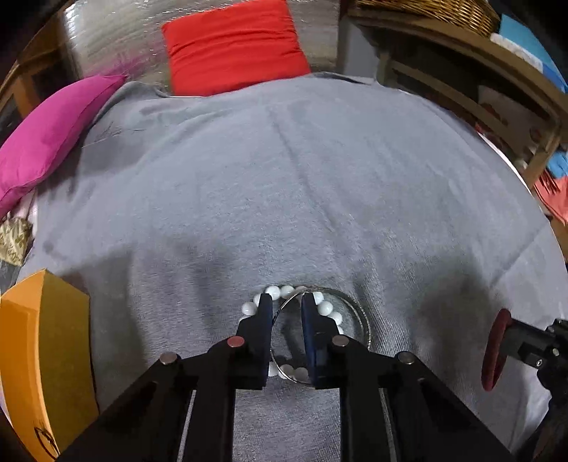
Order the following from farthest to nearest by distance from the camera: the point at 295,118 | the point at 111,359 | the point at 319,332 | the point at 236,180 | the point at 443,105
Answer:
1. the point at 443,105
2. the point at 295,118
3. the point at 236,180
4. the point at 111,359
5. the point at 319,332

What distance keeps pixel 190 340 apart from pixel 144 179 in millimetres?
214

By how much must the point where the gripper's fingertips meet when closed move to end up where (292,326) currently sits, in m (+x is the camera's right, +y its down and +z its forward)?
(0.006, 0.018, 0.002)

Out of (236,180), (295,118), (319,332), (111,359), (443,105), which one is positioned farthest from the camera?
(443,105)

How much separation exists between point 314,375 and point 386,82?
1091mm

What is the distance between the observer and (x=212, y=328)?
0.14 metres

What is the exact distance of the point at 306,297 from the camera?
0.12 metres

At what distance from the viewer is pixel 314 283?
0.477ft

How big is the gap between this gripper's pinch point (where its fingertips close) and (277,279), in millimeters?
22

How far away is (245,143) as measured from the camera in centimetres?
24.4

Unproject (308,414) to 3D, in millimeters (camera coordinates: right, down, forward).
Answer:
(15, 104, 103)

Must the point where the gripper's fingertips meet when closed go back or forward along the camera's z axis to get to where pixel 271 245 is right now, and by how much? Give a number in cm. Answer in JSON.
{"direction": "forward", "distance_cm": 3.4}

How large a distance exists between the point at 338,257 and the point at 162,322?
140 mm

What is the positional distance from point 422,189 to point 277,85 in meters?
0.38

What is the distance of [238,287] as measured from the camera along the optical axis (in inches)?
5.87

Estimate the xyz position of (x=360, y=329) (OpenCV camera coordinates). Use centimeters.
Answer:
(5.0, 5.5, 12.7)

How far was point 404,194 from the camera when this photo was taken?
18.5cm

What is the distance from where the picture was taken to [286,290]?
0.462 ft

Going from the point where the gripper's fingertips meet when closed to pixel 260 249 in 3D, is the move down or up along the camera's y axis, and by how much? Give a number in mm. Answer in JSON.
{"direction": "up", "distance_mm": 31}

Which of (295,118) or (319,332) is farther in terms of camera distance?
(295,118)

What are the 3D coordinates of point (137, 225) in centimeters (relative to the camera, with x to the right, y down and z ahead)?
(-15.0, -2.0, 18.9)

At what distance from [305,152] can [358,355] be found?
0.21 metres

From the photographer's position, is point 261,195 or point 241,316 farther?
point 261,195

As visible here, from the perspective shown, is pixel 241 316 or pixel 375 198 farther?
pixel 375 198

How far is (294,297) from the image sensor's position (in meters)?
0.14

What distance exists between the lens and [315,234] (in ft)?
0.54

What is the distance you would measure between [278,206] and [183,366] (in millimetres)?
145
